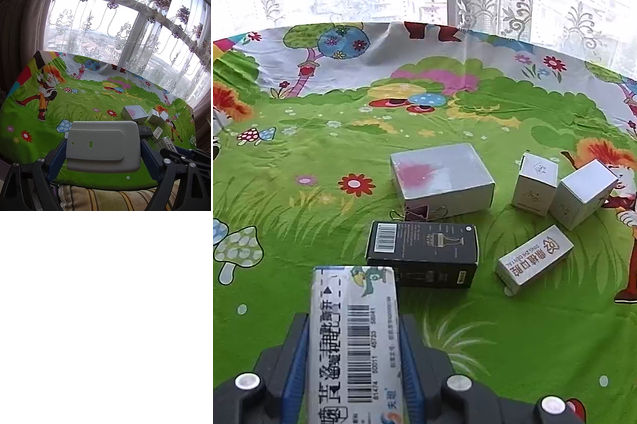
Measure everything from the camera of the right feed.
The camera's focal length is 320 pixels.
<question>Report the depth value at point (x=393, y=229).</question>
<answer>Looks like 0.248 metres.</answer>
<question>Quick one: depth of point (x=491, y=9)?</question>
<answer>Roughly 0.510 metres.</answer>
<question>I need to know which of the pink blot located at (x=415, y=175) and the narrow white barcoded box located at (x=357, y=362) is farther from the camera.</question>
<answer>The pink blot, by depth.</answer>
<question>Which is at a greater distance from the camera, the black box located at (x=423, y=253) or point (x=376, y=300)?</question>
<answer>The black box located at (x=423, y=253) is the more distant one.</answer>
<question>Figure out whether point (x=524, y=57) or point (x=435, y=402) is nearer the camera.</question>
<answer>Point (x=435, y=402) is closer.</answer>
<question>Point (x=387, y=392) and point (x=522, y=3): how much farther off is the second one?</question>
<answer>My estimate is 0.392 metres.</answer>
